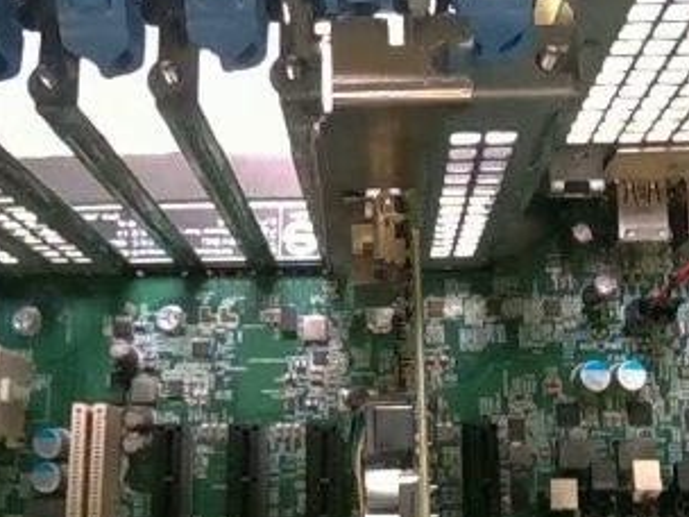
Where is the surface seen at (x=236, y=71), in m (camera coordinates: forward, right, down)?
(0.144, -0.017, -0.030)

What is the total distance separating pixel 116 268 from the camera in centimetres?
24.6

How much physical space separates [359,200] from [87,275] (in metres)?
0.10

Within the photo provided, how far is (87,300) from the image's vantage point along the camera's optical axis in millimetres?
250

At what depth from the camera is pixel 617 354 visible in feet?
0.79

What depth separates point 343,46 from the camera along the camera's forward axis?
0.481ft

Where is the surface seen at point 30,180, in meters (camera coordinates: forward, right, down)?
(0.181, -0.064, -0.016)

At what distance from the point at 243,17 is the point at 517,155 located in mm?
60

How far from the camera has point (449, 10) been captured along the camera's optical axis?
145 millimetres

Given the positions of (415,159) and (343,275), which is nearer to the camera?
(415,159)

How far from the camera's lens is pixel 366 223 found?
0.21 m

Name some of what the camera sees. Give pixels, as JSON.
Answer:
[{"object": "gpu", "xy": [422, 411]}]

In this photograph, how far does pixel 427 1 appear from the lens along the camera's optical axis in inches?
5.76

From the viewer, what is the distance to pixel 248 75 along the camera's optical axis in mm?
146

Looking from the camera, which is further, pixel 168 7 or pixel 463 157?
pixel 463 157

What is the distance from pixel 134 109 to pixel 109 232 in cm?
7.1

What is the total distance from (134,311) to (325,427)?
0.208 feet

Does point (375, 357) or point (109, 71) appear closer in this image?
point (109, 71)
